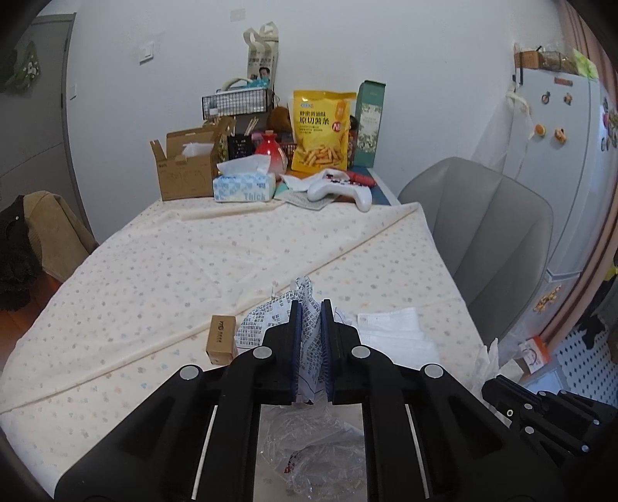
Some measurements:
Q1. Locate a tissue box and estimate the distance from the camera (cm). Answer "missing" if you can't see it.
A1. (x=244, y=187), 51.5 centimeters

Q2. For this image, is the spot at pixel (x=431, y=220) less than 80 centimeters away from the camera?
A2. yes

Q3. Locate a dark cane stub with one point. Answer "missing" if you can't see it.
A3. missing

